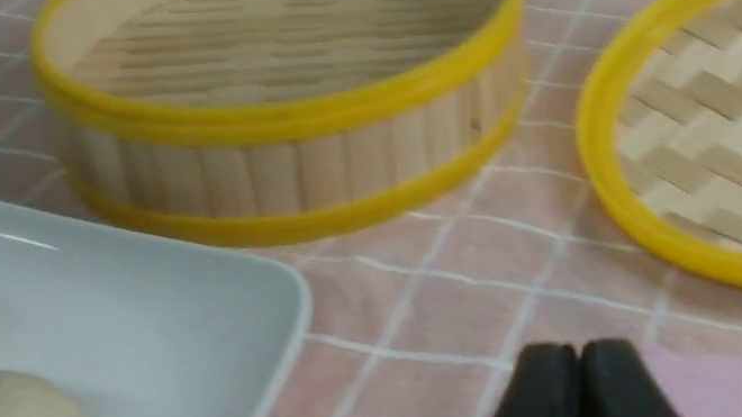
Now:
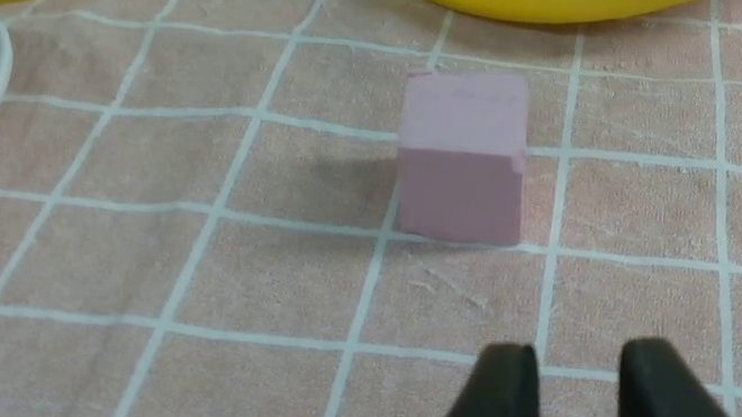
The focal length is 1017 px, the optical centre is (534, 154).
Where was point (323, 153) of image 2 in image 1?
hidden
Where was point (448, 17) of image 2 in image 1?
[670, 272]
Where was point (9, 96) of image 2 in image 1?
[303, 331]
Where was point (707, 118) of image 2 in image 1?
out of view
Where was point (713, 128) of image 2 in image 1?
out of view
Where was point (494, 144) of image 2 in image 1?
out of view
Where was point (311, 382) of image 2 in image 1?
out of view
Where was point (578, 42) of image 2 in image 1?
out of view
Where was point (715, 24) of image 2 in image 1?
out of view
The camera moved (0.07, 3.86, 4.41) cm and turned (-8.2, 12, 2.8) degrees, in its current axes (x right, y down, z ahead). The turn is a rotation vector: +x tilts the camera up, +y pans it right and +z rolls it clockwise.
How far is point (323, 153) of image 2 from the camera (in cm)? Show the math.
Same point in image 1: hidden, so can't triangulate
Depth ≈ 31.4 cm
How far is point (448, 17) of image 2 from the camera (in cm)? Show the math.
Same point in image 1: (670, 272)
Lens distortion: small
With the camera's turn undone = (670, 272) rotated by (8.2, -12, -2.8) degrees = (458, 124)
Shift in y = 124 - 17 = 107 px
Pixels from centre = 124 - 154 = -30 px
Depth = (focal length * move down - pixels from centre * move ahead) / shift = (1017 * 3.86 - (-30) * 4.41) / 107 = (3925.62 - (-132.3)) / 107 = 4057.92 / 107 = 37.9 cm
